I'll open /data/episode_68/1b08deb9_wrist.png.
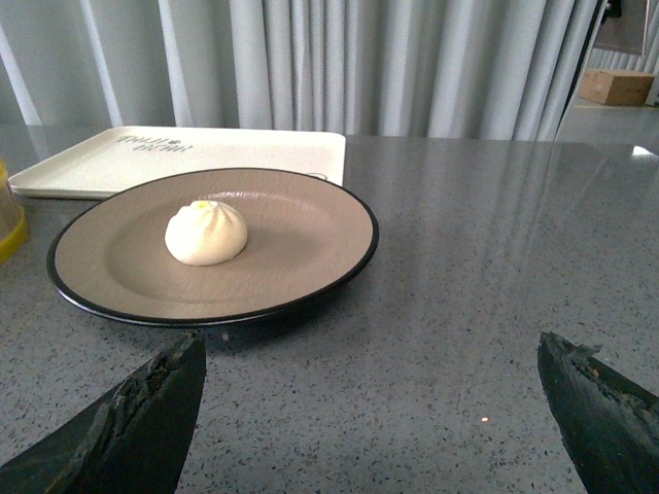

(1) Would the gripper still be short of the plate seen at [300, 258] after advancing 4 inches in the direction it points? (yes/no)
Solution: yes
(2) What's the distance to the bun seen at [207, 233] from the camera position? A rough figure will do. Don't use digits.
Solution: eleven inches
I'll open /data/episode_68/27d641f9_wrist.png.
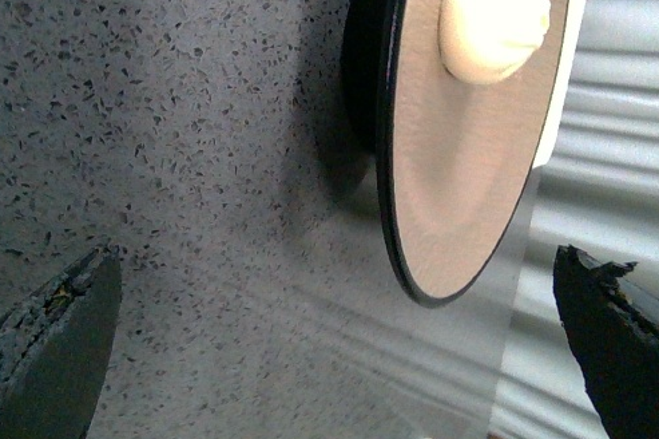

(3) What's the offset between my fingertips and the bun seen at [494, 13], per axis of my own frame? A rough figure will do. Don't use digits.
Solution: right: three inches / up: zero inches / forward: five inches
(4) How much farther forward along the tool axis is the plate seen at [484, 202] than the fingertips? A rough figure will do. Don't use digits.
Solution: six inches
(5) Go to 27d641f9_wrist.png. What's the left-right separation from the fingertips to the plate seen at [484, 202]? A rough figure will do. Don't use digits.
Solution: right: four inches
